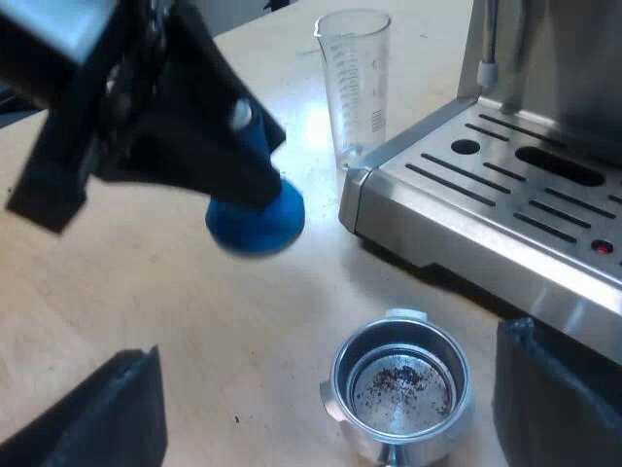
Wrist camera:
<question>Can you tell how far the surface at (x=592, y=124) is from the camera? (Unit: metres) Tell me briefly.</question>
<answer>From the lens, the surface at (x=592, y=124) is about 0.379 m away.</answer>
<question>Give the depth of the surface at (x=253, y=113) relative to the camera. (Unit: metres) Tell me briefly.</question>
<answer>The surface at (x=253, y=113) lies at roughly 0.271 m from the camera.</answer>
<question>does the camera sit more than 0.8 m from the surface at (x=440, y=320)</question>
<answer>No.</answer>
